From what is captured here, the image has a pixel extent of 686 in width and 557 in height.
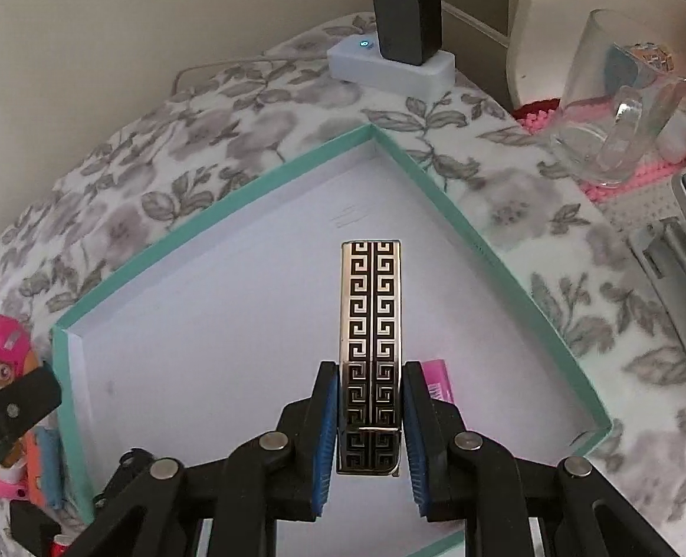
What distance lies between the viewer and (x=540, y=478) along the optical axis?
6.4 centimetres

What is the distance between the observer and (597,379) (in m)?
0.154

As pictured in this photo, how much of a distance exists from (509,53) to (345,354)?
27.6 cm

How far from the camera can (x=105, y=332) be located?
239mm

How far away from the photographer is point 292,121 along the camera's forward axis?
0.295 metres

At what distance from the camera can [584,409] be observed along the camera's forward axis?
138 millimetres

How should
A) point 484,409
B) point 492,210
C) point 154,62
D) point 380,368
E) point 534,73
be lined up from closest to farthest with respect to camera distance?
point 380,368 → point 484,409 → point 492,210 → point 534,73 → point 154,62

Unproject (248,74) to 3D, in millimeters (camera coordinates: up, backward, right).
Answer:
(233, -360, -112)

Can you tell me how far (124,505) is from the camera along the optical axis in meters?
0.053

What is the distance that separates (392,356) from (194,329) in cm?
15.6

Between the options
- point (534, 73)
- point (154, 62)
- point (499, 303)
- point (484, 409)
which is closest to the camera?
point (484, 409)

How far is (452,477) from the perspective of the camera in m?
0.068

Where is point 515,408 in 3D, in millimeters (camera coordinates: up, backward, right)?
(-66, -159, 86)

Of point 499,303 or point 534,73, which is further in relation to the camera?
point 534,73

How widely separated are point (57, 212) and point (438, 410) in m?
0.475

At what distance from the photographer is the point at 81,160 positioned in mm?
405

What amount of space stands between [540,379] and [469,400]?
0.128ft

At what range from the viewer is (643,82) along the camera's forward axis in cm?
12.6

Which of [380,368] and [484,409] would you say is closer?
[380,368]

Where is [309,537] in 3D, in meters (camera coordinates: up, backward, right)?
(-0.133, -0.152, -0.019)

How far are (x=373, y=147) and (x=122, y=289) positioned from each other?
211 mm

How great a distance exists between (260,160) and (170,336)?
15.5 centimetres

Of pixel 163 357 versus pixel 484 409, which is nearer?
pixel 484 409
